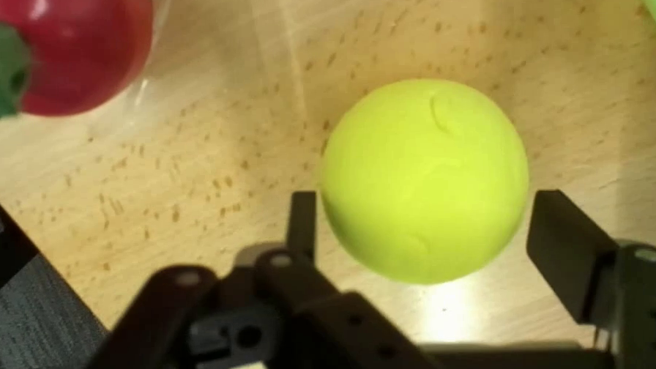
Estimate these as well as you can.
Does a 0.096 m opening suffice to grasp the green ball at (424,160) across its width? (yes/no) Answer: Yes
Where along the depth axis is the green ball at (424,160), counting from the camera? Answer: 13.8 cm.
